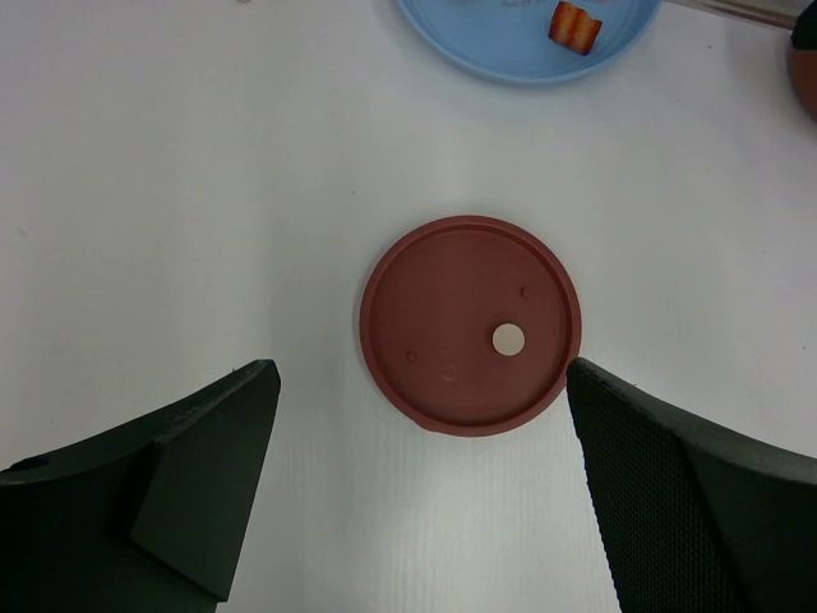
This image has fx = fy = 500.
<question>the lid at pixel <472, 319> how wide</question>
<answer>5.7 inches.</answer>
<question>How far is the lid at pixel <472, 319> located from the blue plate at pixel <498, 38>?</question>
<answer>8.0 inches.</answer>
